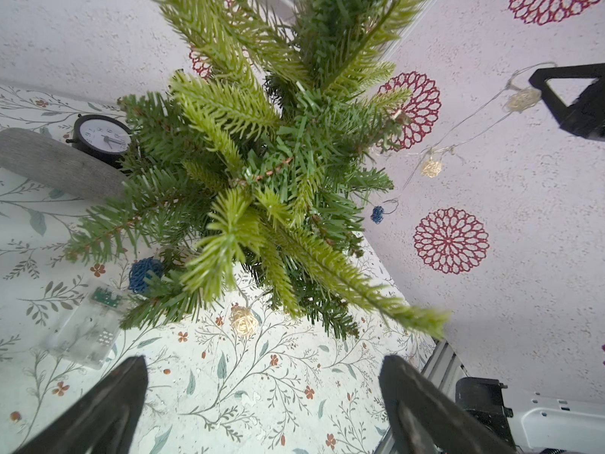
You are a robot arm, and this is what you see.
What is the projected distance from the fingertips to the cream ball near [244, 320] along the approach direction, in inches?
8.8 in
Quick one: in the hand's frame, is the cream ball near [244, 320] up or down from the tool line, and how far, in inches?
down by 8.3 in
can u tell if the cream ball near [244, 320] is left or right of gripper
left
